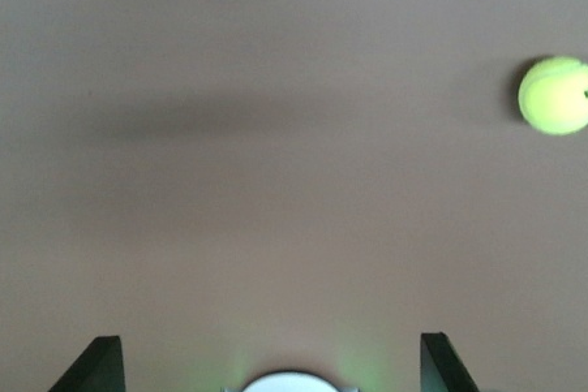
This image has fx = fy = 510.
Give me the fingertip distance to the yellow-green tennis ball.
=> 37.6 centimeters.
